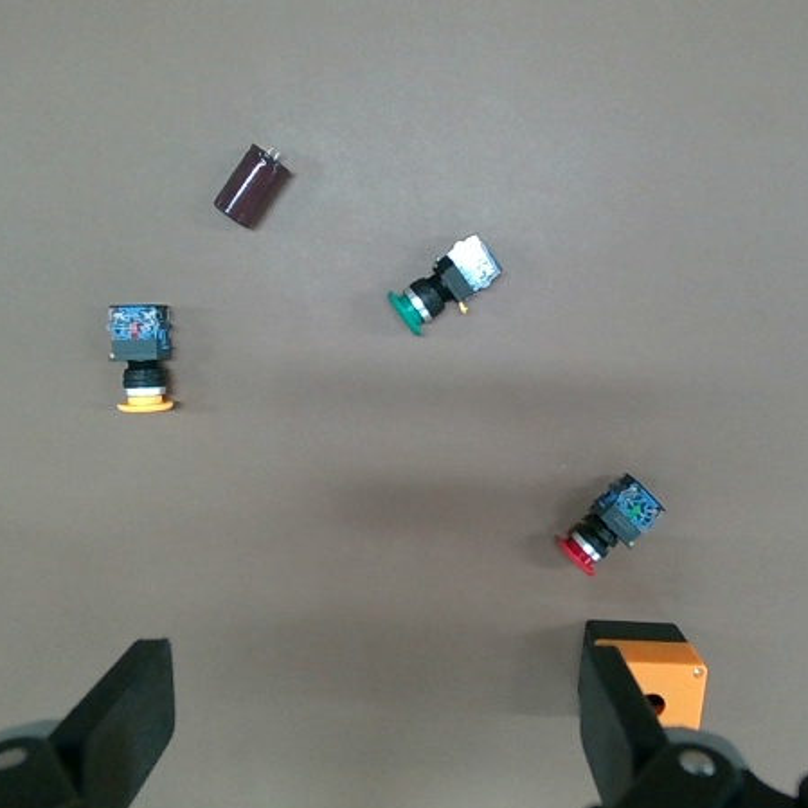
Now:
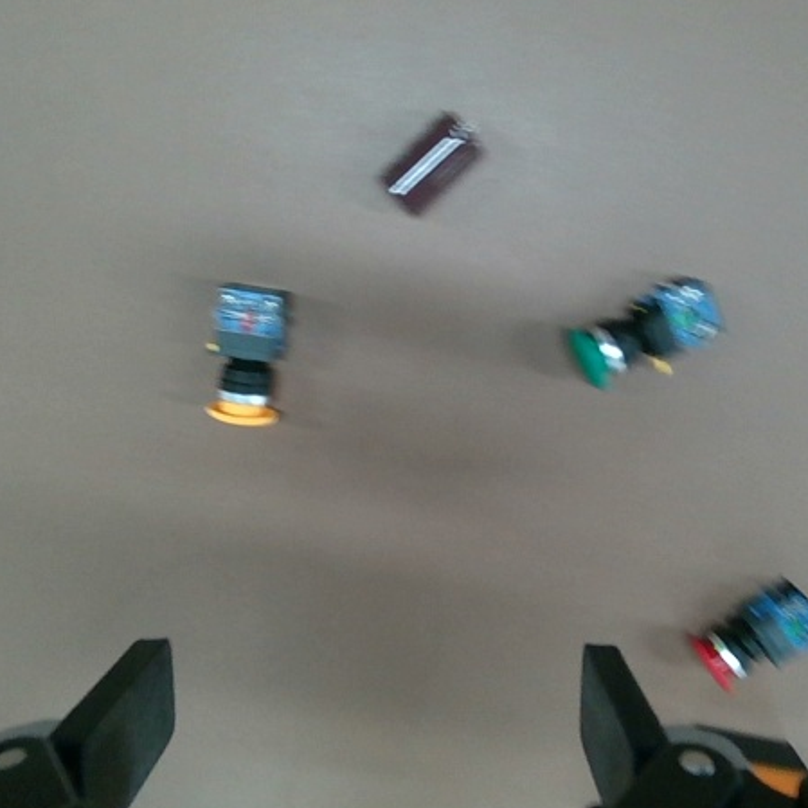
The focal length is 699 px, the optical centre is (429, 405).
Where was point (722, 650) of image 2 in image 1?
[584, 545]
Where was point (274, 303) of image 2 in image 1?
[152, 312]
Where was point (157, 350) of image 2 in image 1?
[75, 370]
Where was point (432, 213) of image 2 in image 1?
[264, 224]
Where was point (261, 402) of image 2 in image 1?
[159, 392]
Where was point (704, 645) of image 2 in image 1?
[568, 543]
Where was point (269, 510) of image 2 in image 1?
[185, 487]
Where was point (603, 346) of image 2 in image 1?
[414, 300]
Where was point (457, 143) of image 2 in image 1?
[263, 165]
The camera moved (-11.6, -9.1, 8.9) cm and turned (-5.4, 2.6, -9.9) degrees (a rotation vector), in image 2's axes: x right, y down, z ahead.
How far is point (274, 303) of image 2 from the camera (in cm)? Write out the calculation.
Match in image 1: (152, 312)
Lens distortion: small
Corrected for the turn = (152, 312) rotated by (5.4, -2.6, 9.9) degrees = (135, 190)
Disparity in x = 135 - 274 = -139 px
Pixels from centre = 135 - 429 = -294 px
Depth = (focal length × move right - pixels from centre × move ahead) / disparity = (699 × (-11.6) - (-294) × 8.9) / (-139) = (-8108.4 - (-2616.6)) / (-139) = -5491.8 / (-139) = 39.5 cm
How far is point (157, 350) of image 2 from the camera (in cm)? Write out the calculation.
Match in image 1: (75, 370)
Lens distortion: small
Corrected for the turn = (75, 370) rotated by (5.4, -2.6, 9.9) degrees = (47, 236)
Disparity in y = 236 - 350 = -114 px
Pixels from centre = 236 - 405 = -169 px
Depth = (focal length × move down - pixels from centre × move ahead) / disparity = (699 × (-9.1) - (-169) × 8.9) / (-114) = (-6360.9 - (-1504.1)) / (-114) = -4856.8 / (-114) = 42.6 cm
